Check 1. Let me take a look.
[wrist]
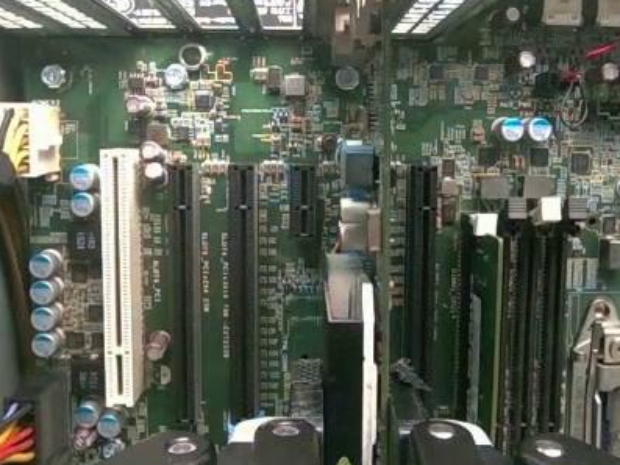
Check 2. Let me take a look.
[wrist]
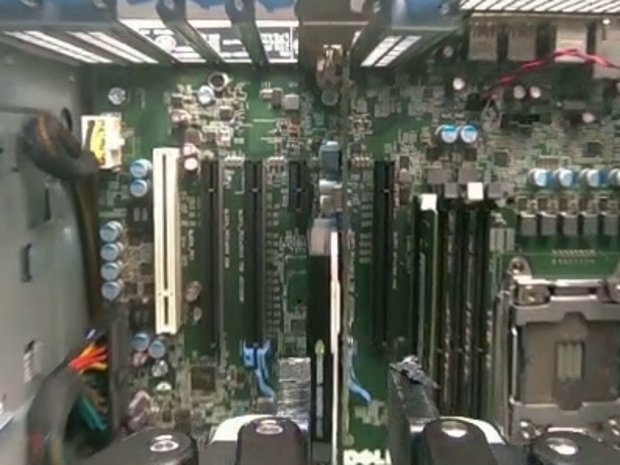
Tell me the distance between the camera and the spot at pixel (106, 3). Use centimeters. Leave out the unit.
17.6
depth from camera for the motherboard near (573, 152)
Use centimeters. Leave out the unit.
29.5
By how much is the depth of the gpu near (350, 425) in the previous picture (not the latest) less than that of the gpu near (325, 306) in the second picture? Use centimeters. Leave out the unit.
9.7
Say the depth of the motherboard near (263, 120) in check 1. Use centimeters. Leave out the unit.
21.1
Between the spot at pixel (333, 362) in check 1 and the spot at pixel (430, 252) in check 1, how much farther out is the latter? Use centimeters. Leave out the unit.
8.7
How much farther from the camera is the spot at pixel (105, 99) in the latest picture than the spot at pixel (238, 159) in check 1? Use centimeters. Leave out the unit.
7.5
